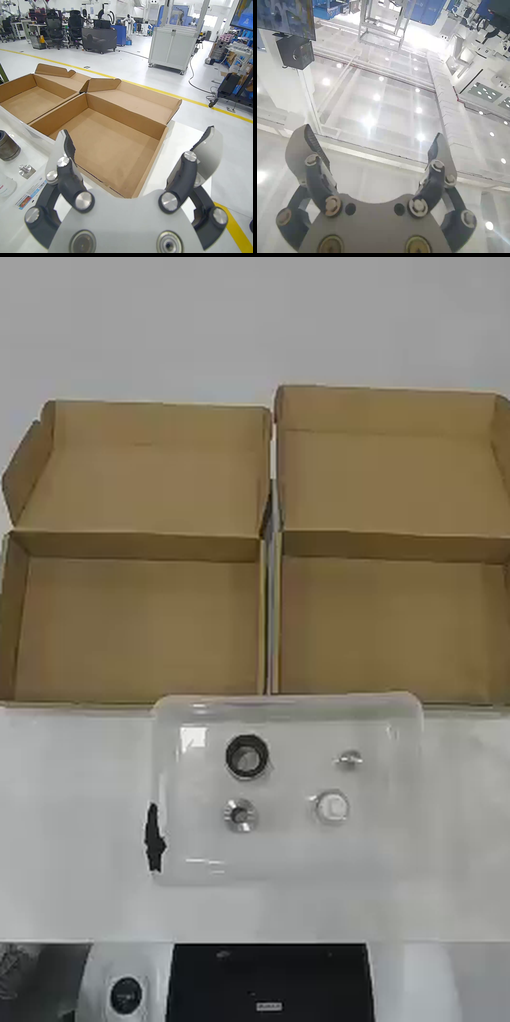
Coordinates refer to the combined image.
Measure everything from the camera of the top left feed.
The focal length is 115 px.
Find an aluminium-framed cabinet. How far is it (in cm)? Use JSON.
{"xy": [171, 46], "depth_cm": 222.4}
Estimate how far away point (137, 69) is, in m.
2.58
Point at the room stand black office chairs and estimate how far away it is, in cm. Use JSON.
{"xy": [54, 26], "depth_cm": 319.6}
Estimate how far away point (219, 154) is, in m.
0.08
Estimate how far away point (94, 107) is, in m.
0.45
